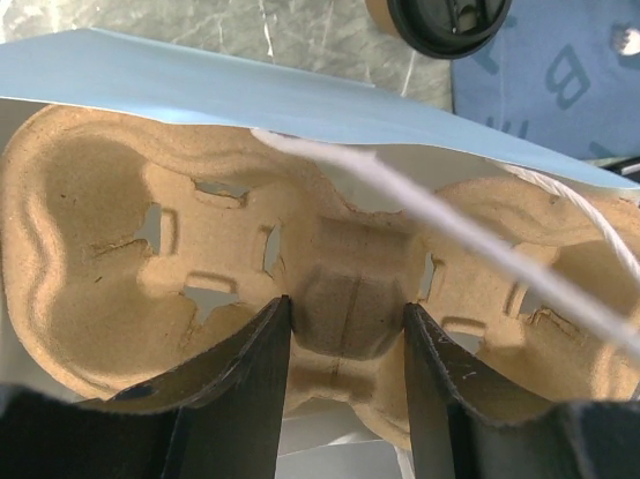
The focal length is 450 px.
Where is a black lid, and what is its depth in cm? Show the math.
Location: (445, 16)
Endpoints: (393, 17), (504, 17)
Apparent size = 504 - 393 = 111 px
Actual size ~ 7.1 cm
Depth = focal length * actual size / apparent size = 450 * 7.1 / 111 = 28.8 cm
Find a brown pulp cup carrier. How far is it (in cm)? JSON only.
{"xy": [104, 314], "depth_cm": 15.9}
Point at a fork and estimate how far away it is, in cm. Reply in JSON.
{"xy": [630, 43], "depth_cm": 45.0}
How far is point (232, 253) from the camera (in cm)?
17.3
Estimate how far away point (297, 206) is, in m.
0.148
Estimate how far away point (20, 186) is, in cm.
12.7
